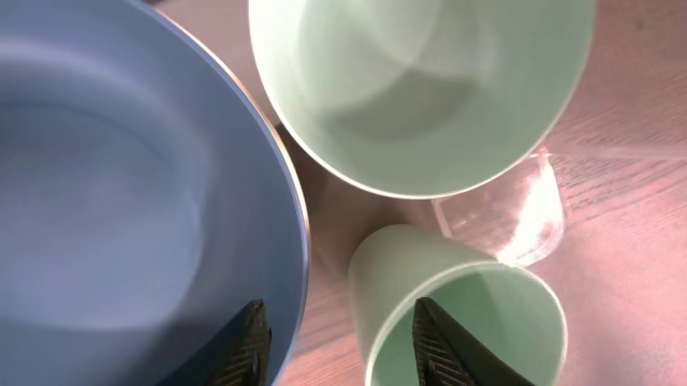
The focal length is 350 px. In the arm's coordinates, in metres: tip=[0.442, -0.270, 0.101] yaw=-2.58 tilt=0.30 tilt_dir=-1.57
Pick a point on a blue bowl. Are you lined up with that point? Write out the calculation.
Blue bowl: pixel (154, 223)
Spot straight below the gripper: (312, 216)
Offset right in the picture ≈ -0.075 m
Offset up in the picture ≈ 0.006 m
Picture right, in the arm's axes = (cos(yaw), sin(yaw)) = (cos(-2.58), sin(-2.58)) = (-0.846, -0.533)
Picture up, in the arm's axes = (-sin(yaw), cos(yaw)) = (0.533, -0.846)
Move = offset right * picture right + offset up * picture up = -0.075 * (-0.846, -0.533) + 0.006 * (0.533, -0.846) = (0.067, 0.035) m
Goal = tip + move = (0.442, -0.270) + (0.067, 0.035) = (0.509, -0.235) m
Distance to move = sqrt(0.067^2 + 0.035^2) = 0.076 m
Lined up (within 0.02 m)? 0.076 >= 0.02, so no
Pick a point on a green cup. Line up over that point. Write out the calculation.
Green cup: pixel (419, 86)
Spot straight below the gripper: (312, 216)
Offset right in the picture ≈ 0.049 m
Offset up in the picture ≈ 0.069 m
Picture right, in the arm's axes = (cos(yaw), sin(yaw)) = (cos(-2.58), sin(-2.58)) = (-0.846, -0.533)
Picture up, in the arm's axes = (-sin(yaw), cos(yaw)) = (0.533, -0.846)
Move = offset right * picture right + offset up * picture up = 0.049 * (-0.846, -0.533) + 0.069 * (0.533, -0.846) = (-0.005, -0.084) m
Goal = tip + move = (0.442, -0.270) + (-0.005, -0.084) = (0.437, -0.354) m
Distance to move = sqrt((-0.005)^2 + (-0.084)^2) = 0.084 m
Already lined up (within 0.02 m)? 0.084 >= 0.02, so no
